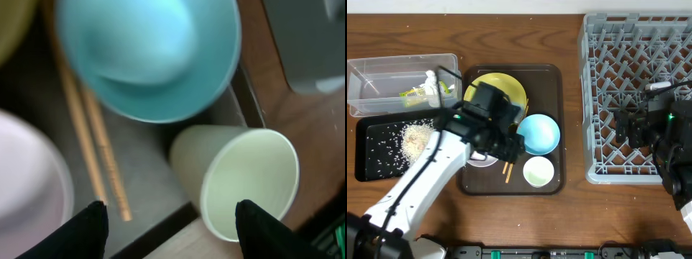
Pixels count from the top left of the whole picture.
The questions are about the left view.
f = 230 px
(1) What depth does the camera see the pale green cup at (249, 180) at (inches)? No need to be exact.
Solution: Depth: 7 inches.
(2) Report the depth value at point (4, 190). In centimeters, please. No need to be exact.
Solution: It's about 17 centimeters away.
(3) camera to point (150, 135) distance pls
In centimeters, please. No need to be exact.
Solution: 21 centimeters or so.
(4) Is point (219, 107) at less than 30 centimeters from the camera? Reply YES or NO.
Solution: YES.
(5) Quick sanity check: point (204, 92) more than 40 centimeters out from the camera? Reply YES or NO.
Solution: NO.
